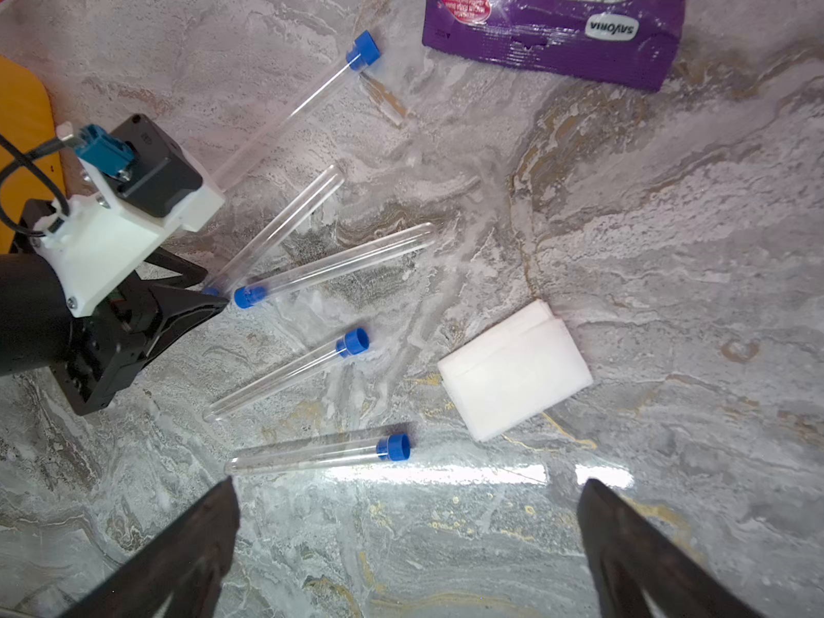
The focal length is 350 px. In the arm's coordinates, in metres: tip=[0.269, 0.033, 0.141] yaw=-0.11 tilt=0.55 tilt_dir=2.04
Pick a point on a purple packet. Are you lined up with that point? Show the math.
Purple packet: at (556, 43)
Going straight down, the gripper lands at: (468, 389)
Offset right in the image: about 0.046 m
Offset up in the image: about 0.180 m
Image right, in the arm's axes = (cos(yaw), sin(yaw)) = (cos(-0.11), sin(-0.11)) = (0.994, -0.110)
Image up, in the arm's axes = (-sin(yaw), cos(yaw)) = (0.110, 0.994)
Move = offset right * image right + offset up * image up = 0.046 * (0.994, -0.110) + 0.180 * (0.110, 0.994) = (0.066, 0.174) m
Target = tip + move = (0.269, 0.033) + (0.066, 0.174) = (0.335, 0.207) m
Distance to move = sqrt(0.066^2 + 0.174^2) = 0.186 m
Lined up (within 0.02 m)? 0.186 >= 0.02, so no
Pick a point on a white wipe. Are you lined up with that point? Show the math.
White wipe: at (512, 368)
Going straight down, the gripper lands at: (468, 389)
Offset right in the image: about 0.025 m
Offset up in the image: about 0.014 m
Image right, in the arm's axes = (cos(yaw), sin(yaw)) = (cos(-0.11), sin(-0.11)) = (0.994, -0.110)
Image up, in the arm's axes = (-sin(yaw), cos(yaw)) = (0.110, 0.994)
Move = offset right * image right + offset up * image up = 0.025 * (0.994, -0.110) + 0.014 * (0.110, 0.994) = (0.026, 0.011) m
Target = tip + move = (0.269, 0.033) + (0.026, 0.011) = (0.295, 0.044) m
Distance to move = sqrt(0.026^2 + 0.011^2) = 0.028 m
Lined up (within 0.02 m)? 0.028 >= 0.02, so no
